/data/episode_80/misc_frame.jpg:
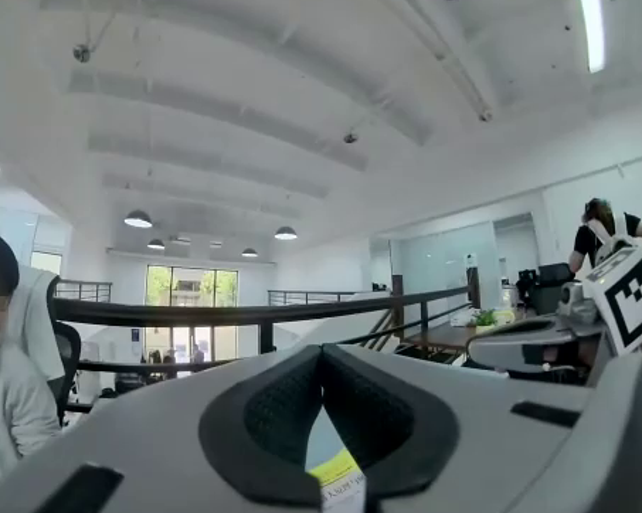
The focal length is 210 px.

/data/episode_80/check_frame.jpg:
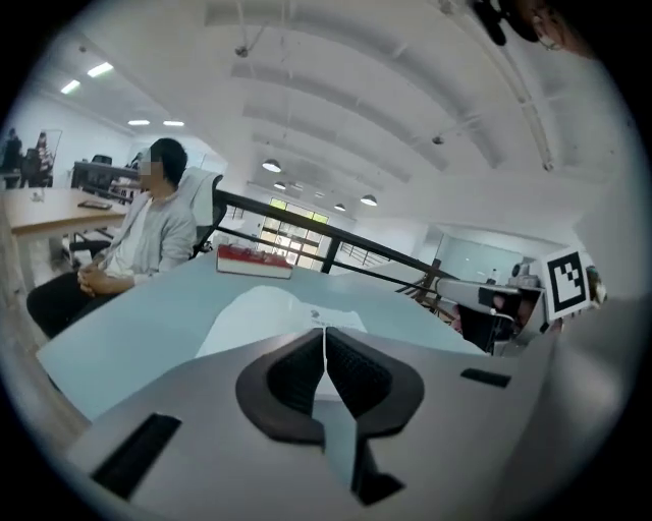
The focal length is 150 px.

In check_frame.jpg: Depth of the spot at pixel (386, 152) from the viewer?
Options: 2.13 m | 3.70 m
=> 3.70 m
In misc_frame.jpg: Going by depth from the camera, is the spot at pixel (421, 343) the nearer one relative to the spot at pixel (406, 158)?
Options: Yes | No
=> Yes
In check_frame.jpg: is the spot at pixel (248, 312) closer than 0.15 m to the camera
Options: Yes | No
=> No
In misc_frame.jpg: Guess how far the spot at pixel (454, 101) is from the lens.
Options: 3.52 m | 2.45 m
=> 2.45 m
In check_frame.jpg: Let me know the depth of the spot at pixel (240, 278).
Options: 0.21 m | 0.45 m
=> 0.45 m
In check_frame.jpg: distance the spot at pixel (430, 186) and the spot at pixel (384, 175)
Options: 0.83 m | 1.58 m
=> 1.58 m
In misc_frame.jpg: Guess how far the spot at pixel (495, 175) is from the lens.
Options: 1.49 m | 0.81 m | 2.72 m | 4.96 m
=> 2.72 m
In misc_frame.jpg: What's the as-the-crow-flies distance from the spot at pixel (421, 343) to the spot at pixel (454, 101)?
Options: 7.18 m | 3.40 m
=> 3.40 m
